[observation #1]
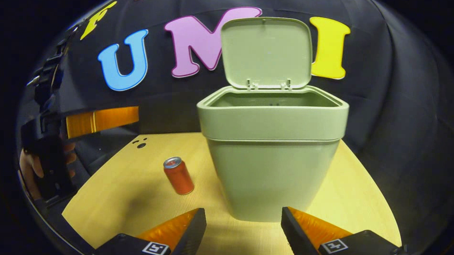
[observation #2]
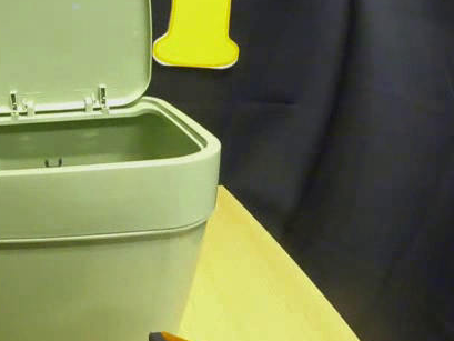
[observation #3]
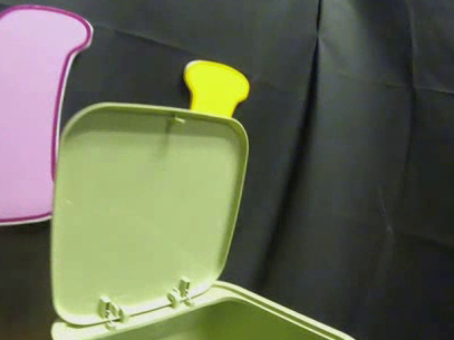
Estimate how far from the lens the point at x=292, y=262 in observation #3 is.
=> Roughly 74.2 cm.
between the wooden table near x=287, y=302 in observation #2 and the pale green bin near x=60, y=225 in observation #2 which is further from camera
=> The wooden table is more distant.
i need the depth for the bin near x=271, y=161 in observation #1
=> I'd estimate 18.2 cm.
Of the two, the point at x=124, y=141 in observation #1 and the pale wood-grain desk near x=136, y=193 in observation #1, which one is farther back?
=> The point at x=124, y=141 in observation #1, by depth.
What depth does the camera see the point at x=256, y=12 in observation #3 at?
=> Looks like 59.1 cm.
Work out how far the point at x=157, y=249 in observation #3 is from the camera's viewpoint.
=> The point at x=157, y=249 in observation #3 sits about 29.1 cm away.
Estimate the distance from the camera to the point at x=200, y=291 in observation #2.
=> That's 45.7 cm.
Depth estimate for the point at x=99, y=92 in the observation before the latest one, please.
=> Roughly 32.2 cm from the viewpoint.
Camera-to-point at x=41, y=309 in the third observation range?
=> 45.2 cm, roughly.
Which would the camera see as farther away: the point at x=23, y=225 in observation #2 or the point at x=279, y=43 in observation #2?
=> Probably the point at x=279, y=43 in observation #2.
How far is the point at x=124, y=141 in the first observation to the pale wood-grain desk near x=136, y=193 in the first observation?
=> Just about 61.0 cm.
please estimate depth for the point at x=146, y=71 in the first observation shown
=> Looks like 55.4 cm.
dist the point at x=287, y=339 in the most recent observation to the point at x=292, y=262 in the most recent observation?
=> Around 47.3 cm.
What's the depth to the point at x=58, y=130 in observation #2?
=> I'd estimate 31.8 cm.
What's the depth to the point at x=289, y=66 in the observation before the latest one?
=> 65.1 cm or so.
